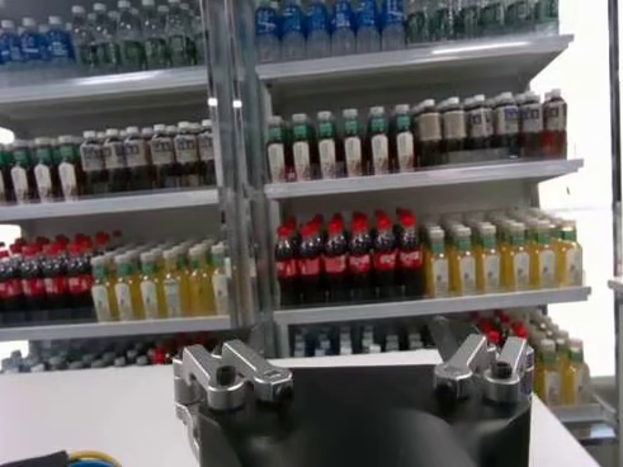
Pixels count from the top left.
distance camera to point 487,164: 114.4 cm.
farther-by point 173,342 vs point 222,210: 27.1 cm.
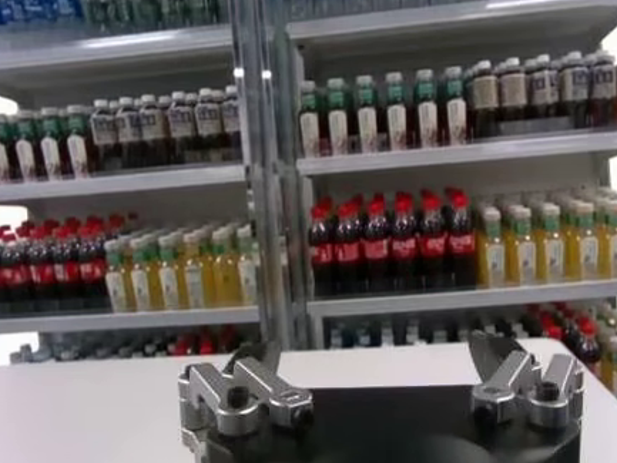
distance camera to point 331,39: 120.2 cm.
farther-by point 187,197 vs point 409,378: 102.0 cm.
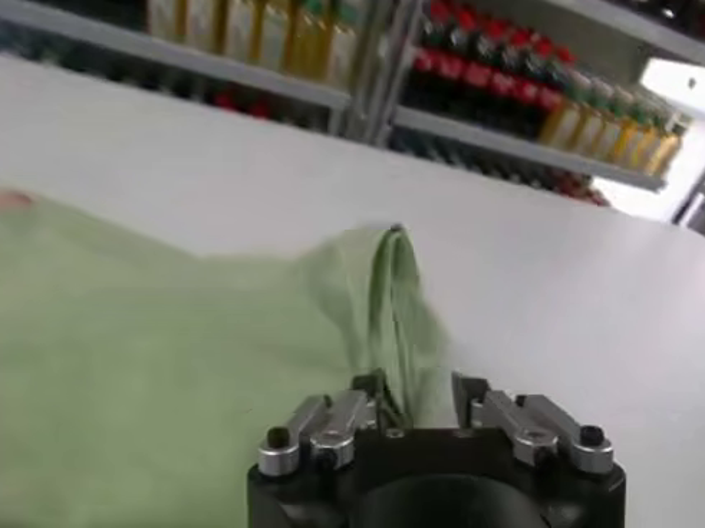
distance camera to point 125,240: 30.6 cm.
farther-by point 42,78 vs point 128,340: 25.4 cm.
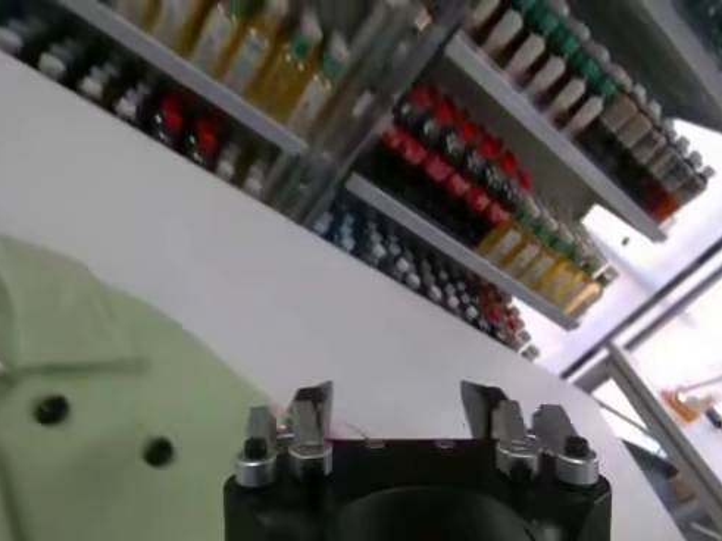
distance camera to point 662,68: 130.5 cm.
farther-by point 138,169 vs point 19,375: 19.7 cm.
